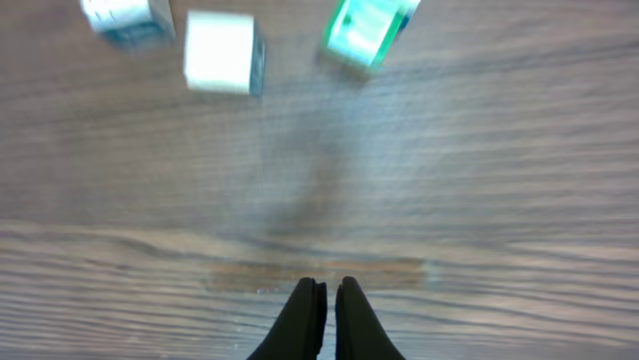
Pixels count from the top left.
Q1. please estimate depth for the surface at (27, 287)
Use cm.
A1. 18.4

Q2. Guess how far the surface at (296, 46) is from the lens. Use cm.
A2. 17.5

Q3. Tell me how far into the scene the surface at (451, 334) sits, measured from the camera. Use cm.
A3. 17.9

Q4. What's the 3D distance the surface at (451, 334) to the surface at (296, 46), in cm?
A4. 18.0

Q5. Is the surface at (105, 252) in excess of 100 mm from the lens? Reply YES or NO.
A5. YES

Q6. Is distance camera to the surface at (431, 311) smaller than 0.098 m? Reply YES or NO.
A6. NO

